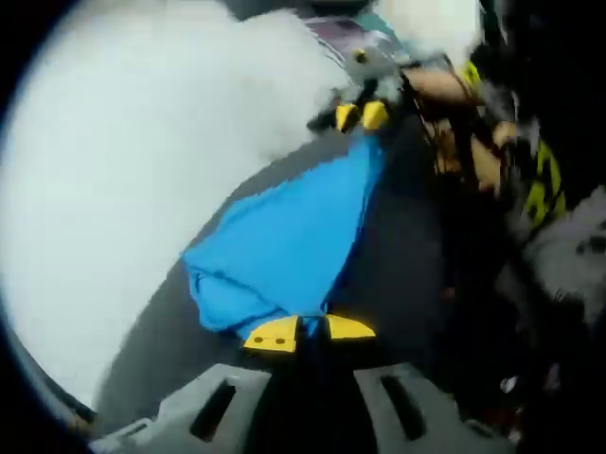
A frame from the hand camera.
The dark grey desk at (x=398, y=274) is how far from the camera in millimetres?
The camera is 123 millimetres from the dark grey desk at (x=398, y=274).
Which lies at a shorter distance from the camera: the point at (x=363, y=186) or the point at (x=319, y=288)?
It looks like the point at (x=319, y=288) is nearer.
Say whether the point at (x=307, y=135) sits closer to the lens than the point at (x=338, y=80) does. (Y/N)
Y
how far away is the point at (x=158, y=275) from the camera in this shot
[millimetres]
Close to 511 millimetres.
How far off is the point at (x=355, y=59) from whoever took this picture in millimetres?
Its depth is about 218 millimetres.
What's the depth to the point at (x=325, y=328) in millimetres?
Roughly 92 millimetres.
